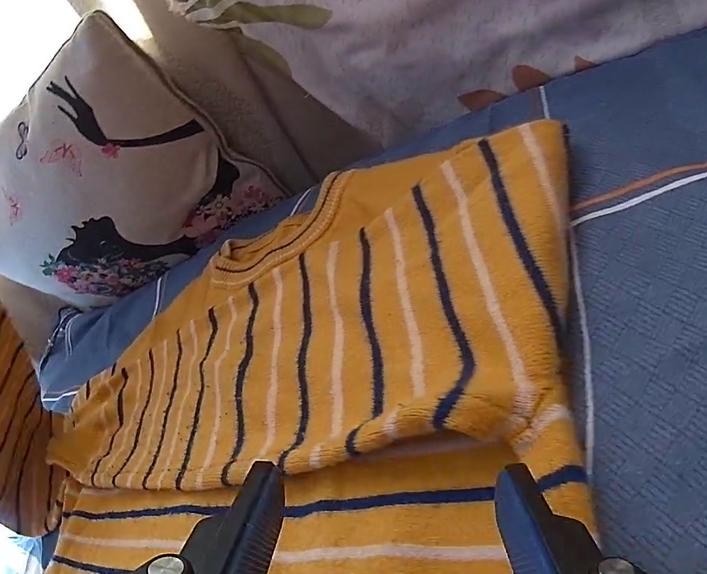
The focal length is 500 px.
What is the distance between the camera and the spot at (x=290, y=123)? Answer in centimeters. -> around 45.5 cm
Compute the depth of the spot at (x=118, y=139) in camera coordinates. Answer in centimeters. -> around 34.9 cm
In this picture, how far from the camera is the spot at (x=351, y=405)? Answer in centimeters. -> around 20.6 cm
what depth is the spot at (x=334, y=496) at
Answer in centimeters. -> around 18.6 cm
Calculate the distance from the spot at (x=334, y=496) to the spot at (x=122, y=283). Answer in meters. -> around 0.416 m
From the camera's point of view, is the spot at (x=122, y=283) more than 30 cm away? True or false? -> true
